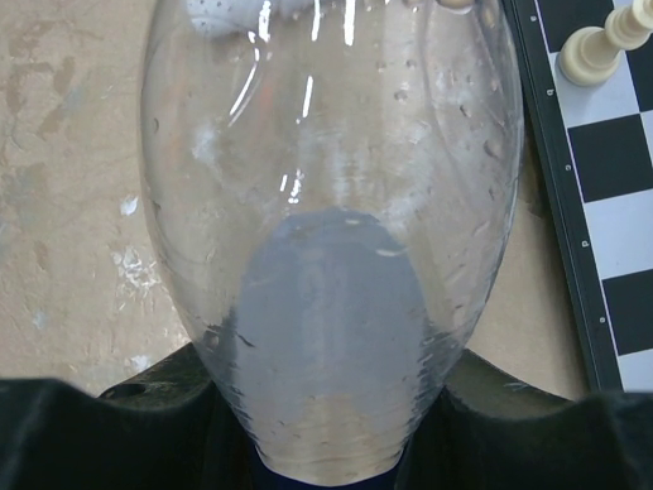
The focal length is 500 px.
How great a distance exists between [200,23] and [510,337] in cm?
21.5

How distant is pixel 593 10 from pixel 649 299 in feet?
0.445

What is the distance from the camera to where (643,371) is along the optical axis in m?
0.222

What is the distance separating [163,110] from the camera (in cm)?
24.2

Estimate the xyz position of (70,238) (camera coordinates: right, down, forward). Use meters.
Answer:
(-0.125, -0.003, 0.243)

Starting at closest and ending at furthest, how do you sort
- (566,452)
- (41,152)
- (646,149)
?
(566,452) < (646,149) < (41,152)

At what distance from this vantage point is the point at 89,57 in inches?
9.63

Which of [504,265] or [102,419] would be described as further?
[504,265]

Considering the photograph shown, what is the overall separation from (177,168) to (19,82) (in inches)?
3.55

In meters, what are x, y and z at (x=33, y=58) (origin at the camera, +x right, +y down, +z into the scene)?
(-0.145, -0.092, 0.245)

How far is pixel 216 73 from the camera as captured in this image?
24.2 centimetres

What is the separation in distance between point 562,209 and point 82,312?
0.232m

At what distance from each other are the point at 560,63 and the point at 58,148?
0.242m

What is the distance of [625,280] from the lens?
22.2 centimetres

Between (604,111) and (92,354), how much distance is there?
26.7cm

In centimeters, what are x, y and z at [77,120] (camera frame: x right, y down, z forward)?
(-12.3, -6.1, 24.4)

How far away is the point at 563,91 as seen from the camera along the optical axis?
0.734 ft

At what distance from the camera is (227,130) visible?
24.2 centimetres

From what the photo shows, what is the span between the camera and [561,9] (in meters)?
0.225

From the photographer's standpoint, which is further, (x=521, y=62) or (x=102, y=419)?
(x=521, y=62)

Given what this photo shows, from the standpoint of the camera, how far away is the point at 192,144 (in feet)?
0.796

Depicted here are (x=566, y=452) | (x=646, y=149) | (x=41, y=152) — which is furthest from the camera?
(x=41, y=152)

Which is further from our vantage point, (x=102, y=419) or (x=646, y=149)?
(x=646, y=149)
